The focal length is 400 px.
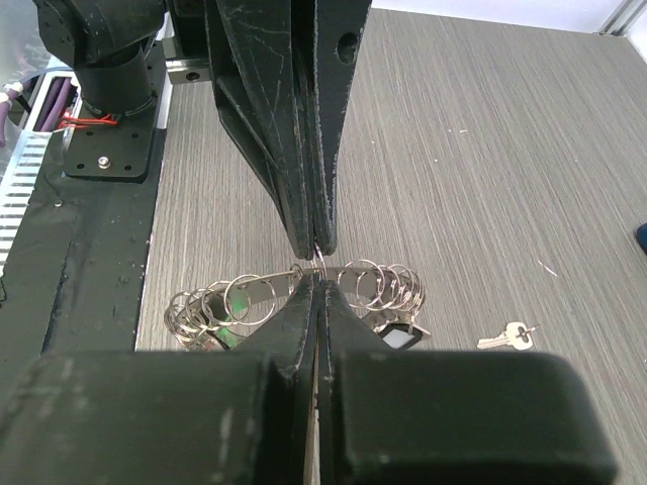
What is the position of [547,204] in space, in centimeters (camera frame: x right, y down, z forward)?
(24.2, -4.1, 42.8)

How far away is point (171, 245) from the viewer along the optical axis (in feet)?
1.095

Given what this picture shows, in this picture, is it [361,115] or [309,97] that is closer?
[309,97]

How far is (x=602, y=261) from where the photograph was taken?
0.400 metres

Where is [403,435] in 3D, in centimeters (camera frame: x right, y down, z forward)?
(0.6, 1.5, 3.0)

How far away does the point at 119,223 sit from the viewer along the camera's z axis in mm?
334

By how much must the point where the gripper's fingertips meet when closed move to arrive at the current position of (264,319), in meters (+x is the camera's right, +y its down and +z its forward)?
(-0.045, 0.044, 0.164)

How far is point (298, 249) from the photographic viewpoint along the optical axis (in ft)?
0.521

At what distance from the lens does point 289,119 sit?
13.1 centimetres

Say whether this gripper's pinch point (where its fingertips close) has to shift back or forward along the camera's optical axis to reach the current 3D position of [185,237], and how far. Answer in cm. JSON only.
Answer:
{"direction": "forward", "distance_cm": 19.0}

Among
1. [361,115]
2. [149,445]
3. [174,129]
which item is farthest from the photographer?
[361,115]

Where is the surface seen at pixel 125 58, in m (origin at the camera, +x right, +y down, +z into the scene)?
(-0.171, -0.158, 0.337)

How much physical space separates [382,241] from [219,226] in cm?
14.8

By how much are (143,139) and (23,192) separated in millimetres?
108

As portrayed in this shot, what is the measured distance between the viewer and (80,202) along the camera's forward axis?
337mm

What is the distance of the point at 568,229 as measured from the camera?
1.359 ft

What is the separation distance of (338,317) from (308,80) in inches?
3.00

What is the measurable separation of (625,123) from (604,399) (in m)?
0.390

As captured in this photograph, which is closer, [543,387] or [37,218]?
[543,387]

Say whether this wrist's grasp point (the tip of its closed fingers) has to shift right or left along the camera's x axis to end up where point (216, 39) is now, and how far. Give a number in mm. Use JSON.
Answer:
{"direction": "left", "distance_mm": 35}

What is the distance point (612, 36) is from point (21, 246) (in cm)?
84.8

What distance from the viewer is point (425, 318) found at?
13.26 inches

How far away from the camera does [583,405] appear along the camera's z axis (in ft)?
0.106

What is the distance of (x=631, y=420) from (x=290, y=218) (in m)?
0.348

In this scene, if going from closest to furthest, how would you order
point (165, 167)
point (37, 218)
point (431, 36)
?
point (37, 218)
point (165, 167)
point (431, 36)

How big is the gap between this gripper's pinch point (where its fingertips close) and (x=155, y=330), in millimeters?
199

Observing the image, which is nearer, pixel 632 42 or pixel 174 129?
pixel 174 129
